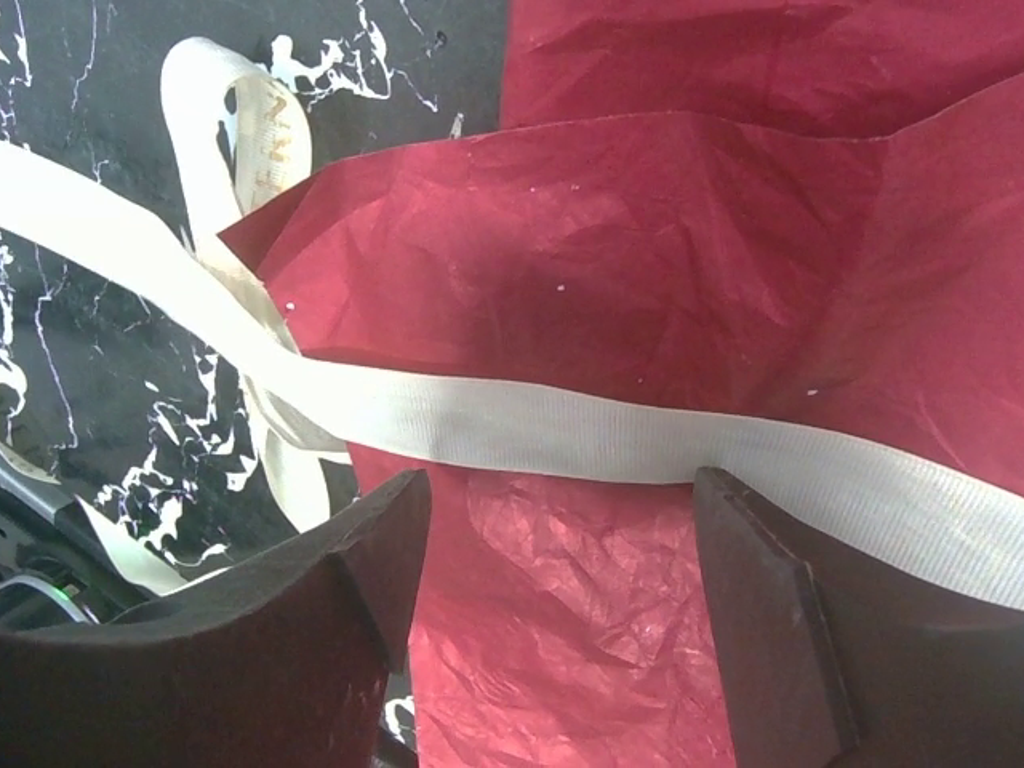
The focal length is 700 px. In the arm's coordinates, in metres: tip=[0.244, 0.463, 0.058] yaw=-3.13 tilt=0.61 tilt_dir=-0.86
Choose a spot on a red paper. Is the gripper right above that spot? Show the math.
Red paper: at (951, 288)
Where the gripper would land: (558, 445)
Offset right in the picture ≈ 0.074 m
Offset up in the picture ≈ 0.042 m
Picture right, in the arm's axes = (cos(yaw), sin(yaw)) = (cos(-3.13), sin(-3.13)) = (-1.000, -0.012)
Picture up, in the arm's axes = (-sin(yaw), cos(yaw)) = (0.012, -1.000)
Move = offset right · picture right + offset up · picture up = 0.074 · (-1.000, -0.012) + 0.042 · (0.012, -1.000) = (-0.073, -0.043) m
Goal = tip + move = (0.244, 0.463) + (-0.073, -0.043) = (0.171, 0.420) m
Distance to move = √((-0.073)² + (-0.043)²) = 0.085 m
Lined up (within 0.02 m)? 0.085 ≥ 0.02, so no
